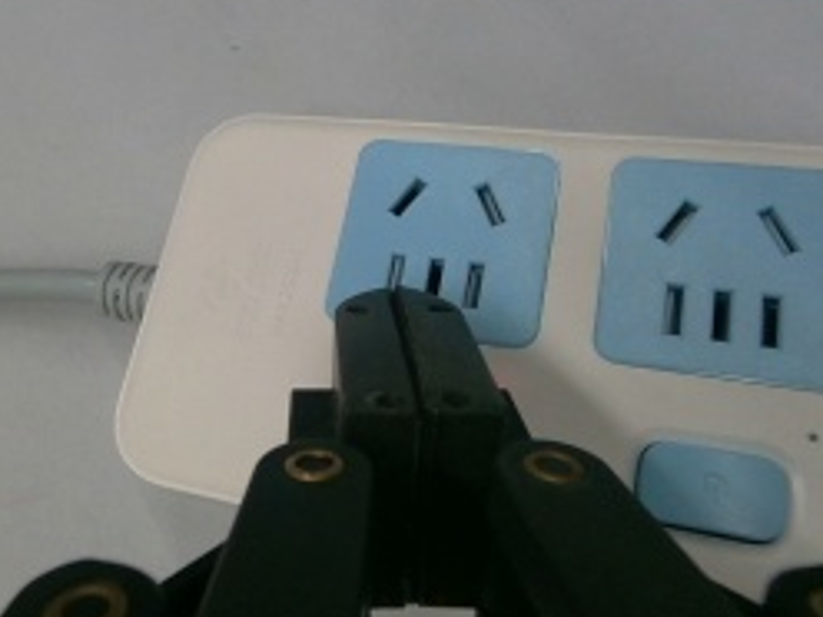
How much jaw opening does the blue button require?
1.1 centimeters

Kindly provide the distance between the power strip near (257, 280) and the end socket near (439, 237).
3.1 centimeters

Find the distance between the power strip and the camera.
12.3 centimeters

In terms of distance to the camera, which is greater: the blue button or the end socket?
the end socket

